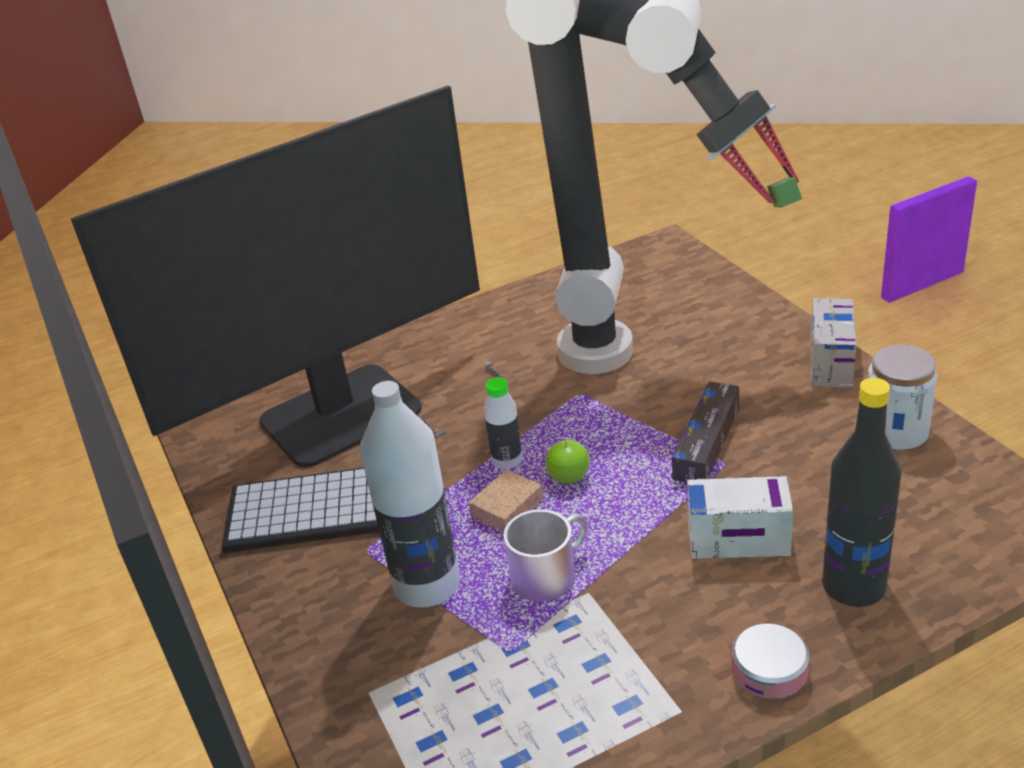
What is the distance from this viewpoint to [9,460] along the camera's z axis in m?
3.280

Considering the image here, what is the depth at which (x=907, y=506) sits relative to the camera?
1473mm

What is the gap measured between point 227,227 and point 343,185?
0.176 m

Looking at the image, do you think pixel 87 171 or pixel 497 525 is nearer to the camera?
pixel 497 525

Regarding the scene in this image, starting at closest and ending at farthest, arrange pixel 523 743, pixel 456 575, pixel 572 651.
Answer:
pixel 523 743 → pixel 572 651 → pixel 456 575

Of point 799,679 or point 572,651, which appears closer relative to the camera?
point 799,679

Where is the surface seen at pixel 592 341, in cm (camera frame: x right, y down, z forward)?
(12.7, -6.7, 177.2)

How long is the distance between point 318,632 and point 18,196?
623 millimetres

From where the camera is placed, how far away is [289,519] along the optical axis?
155.2 cm

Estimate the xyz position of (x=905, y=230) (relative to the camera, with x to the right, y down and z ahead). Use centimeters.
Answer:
(116.3, -45.4, 332.1)

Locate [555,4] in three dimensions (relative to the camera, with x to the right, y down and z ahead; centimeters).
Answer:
(5.6, -48.9, 144.9)

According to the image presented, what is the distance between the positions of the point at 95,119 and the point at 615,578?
14.172 ft

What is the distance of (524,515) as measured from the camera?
1.420 m

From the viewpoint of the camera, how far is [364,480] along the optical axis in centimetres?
160.3

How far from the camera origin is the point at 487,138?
4771 mm

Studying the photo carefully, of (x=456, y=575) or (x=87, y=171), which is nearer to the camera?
(x=456, y=575)

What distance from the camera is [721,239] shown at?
12.721 ft

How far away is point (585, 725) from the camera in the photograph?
1.250 metres

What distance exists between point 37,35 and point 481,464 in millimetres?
3838

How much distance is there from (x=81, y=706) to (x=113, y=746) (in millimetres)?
156

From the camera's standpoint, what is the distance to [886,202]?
396.5 cm

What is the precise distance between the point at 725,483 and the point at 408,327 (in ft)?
2.381

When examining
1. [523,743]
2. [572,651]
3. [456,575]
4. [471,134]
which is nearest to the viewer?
[523,743]
